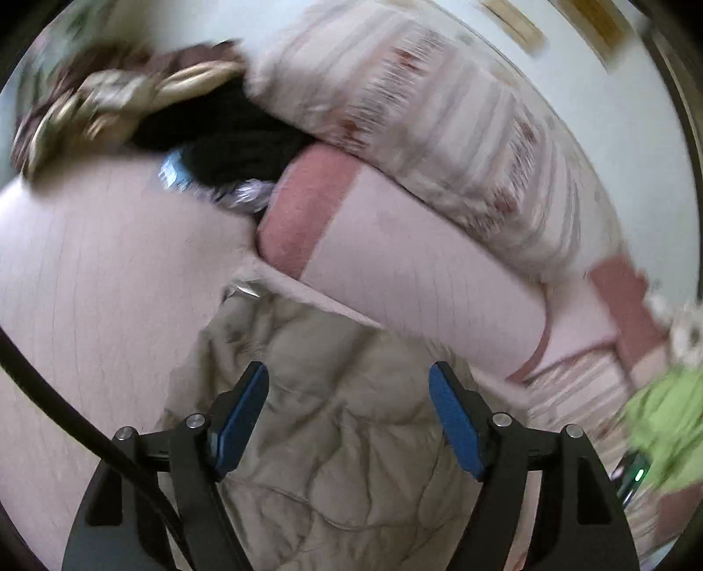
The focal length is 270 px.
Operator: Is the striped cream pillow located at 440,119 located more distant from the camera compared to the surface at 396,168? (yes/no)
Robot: no
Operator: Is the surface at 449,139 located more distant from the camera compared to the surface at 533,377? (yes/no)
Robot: no
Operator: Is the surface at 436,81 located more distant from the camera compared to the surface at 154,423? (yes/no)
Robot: yes
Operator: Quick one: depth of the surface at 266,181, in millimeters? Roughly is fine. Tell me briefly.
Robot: Roughly 455 mm from the viewpoint.
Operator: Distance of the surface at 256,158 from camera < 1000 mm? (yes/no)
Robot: yes
